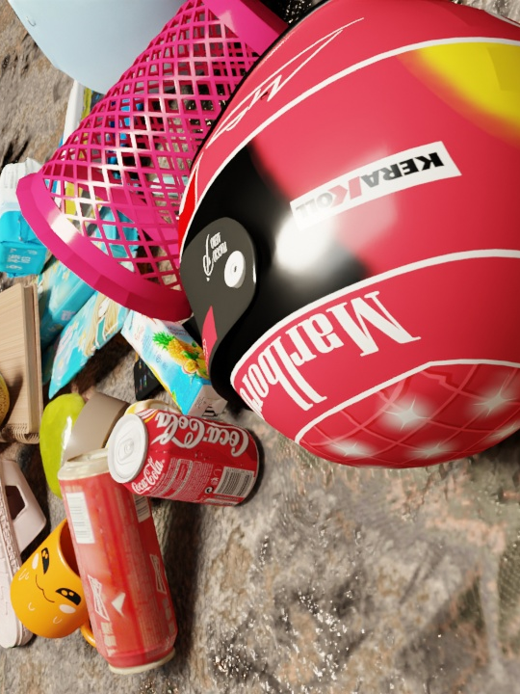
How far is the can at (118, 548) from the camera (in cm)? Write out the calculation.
Edges: (95, 451), (144, 671)
Physical size parallel to the image plane ≈ 17.9 cm
Size in the image = √((144 − 95)² + (671 − 451)²) = 225 px
Focal length ≈ 880 px
Distance from the camera = focal length × physical size ÷ size in the image = 880 × 17.9 ÷ 225 = 70.0 cm
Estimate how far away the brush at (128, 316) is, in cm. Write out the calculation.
Edges: (132, 263), (130, 346)
Physical size parallel to the image plane ≈ 8.1 cm
Size in the image = √((132 − 130)² + (346 − 263)²) = 83 px
Distance from the camera = focal length × physical size ÷ size in the image = 880 × 8.1 ÷ 83 = 85.9 cm
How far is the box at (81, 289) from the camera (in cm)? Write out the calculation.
Edges: (36, 173), (63, 388)
Physical size parallel to the image plane ≈ 22.6 cm
Size in the image = √((63 − 36)² + (388 − 173)²) = 217 px
Distance from the camera = focal length × physical size ÷ size in the image = 880 × 22.6 ÷ 217 = 91.6 cm
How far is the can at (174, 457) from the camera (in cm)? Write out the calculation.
Edges: (106, 446), (260, 468)
Physical size parallel to the image plane ≈ 11.7 cm
Size in the image = √((260 − 106)² + (468 − 446)²) = 156 px
Distance from the camera = focal length × physical size ÷ size in the image = 880 × 11.7 ÷ 156 = 66.0 cm
